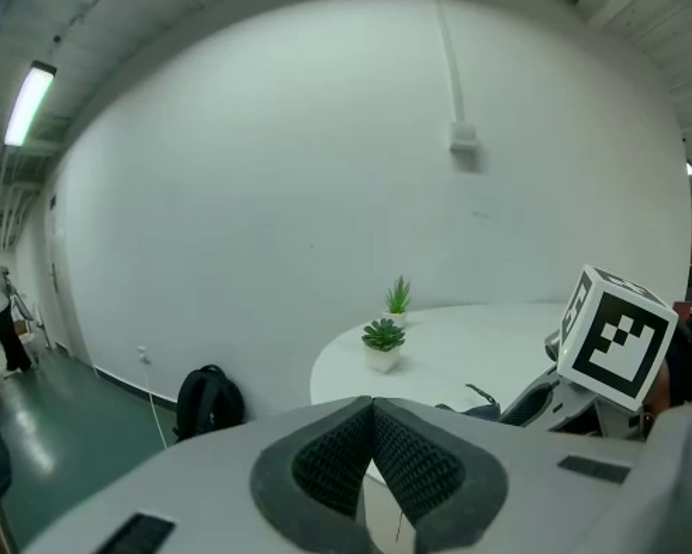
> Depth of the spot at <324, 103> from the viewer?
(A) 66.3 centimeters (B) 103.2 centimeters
A
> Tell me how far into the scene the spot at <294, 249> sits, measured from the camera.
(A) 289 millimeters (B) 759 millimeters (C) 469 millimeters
B
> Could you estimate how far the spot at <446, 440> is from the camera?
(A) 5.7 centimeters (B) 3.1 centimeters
A
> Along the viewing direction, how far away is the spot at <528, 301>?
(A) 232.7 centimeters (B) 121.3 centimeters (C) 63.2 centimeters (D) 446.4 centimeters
C
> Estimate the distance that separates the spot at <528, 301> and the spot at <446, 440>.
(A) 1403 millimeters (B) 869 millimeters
B
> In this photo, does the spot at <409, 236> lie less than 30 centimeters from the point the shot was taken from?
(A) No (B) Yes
A
